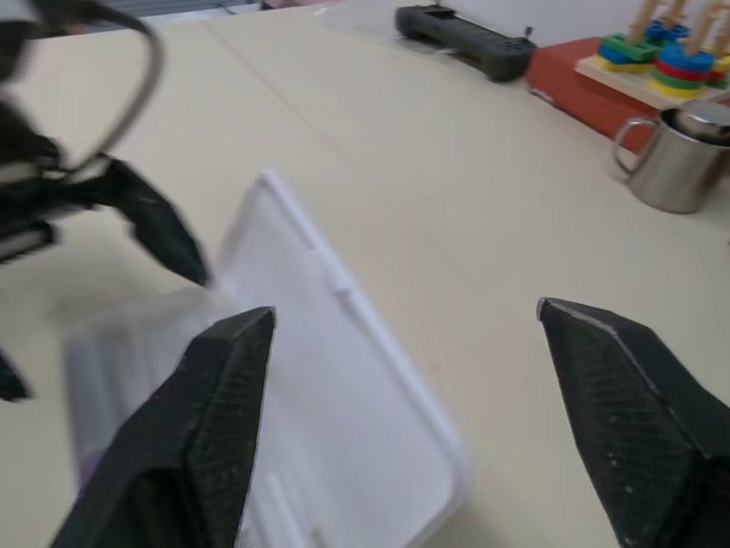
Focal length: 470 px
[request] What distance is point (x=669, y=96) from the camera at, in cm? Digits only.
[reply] 41.7
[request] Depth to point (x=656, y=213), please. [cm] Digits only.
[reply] 40.6
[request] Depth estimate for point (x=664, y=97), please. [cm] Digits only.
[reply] 41.5
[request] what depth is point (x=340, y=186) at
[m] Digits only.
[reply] 0.394
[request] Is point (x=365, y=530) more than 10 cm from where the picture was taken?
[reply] yes
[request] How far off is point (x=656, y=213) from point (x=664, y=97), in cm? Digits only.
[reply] 10.7
